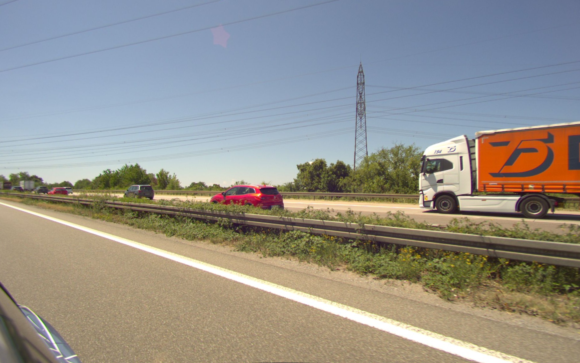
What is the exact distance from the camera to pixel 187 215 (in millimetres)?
10477

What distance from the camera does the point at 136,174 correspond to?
76.8 meters

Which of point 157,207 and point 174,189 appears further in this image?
point 174,189

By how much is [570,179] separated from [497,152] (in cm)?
279

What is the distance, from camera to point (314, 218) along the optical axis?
7049 mm

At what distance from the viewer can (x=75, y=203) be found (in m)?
19.7

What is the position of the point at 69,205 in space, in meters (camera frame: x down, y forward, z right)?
(1.69, 20.83, -14.91)

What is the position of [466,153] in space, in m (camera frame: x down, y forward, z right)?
(-1.32, 15.19, 9.11)

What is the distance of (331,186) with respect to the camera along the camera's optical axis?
3280cm

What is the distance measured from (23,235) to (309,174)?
27500mm

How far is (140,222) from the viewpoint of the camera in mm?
12264

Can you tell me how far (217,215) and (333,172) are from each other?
25139 millimetres

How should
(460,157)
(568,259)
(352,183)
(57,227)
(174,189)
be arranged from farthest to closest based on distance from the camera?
(174,189)
(352,183)
(460,157)
(57,227)
(568,259)

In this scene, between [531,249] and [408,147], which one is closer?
[531,249]

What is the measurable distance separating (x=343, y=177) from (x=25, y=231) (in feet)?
92.4

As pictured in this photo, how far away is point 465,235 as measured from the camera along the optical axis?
4734 millimetres

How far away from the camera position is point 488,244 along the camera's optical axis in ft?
15.3

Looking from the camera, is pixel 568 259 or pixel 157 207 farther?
pixel 157 207

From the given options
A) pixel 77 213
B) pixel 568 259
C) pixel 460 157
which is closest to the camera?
pixel 568 259

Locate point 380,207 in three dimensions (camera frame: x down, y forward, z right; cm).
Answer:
(176, 1979, 625)

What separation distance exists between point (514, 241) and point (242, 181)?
40.5 metres

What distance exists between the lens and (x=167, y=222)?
11.2m

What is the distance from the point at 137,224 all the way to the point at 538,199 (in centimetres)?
1686
